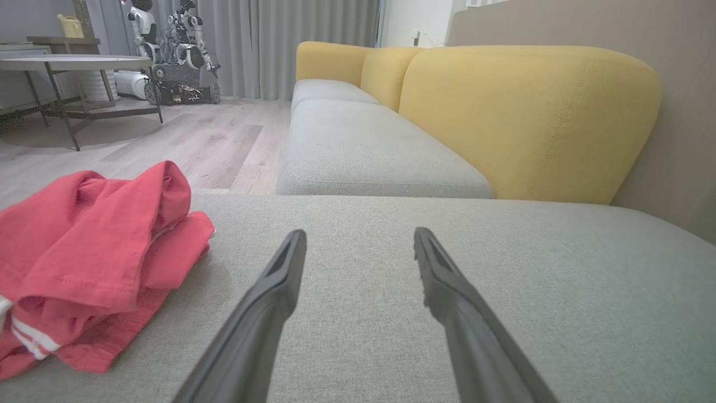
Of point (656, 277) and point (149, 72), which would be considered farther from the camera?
point (149, 72)

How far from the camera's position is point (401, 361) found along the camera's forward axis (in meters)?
0.219

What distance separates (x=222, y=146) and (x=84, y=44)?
1648mm

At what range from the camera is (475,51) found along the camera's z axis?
0.956 meters

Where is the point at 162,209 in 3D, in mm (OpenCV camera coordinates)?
(-165, -4, 226)

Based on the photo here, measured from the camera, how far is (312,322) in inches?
9.49

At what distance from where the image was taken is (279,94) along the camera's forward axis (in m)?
3.429

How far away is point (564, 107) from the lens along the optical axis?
0.591 m

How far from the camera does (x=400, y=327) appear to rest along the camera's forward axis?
0.244m

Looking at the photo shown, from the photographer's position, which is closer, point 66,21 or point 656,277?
point 656,277

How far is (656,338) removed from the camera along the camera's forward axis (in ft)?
0.847

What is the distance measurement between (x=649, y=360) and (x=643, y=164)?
2.236 ft

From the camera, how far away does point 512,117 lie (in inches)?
28.17

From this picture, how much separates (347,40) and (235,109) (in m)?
1.613

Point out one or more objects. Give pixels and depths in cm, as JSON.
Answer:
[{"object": "garment", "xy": [90, 257], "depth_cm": 17.9}, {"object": "table", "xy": [72, 62], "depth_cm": 128.8}]

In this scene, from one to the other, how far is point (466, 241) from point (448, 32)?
176.9 centimetres

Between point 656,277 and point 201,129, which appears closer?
point 656,277

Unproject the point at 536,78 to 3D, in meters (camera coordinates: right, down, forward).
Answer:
(0.434, -0.331, 0.652)
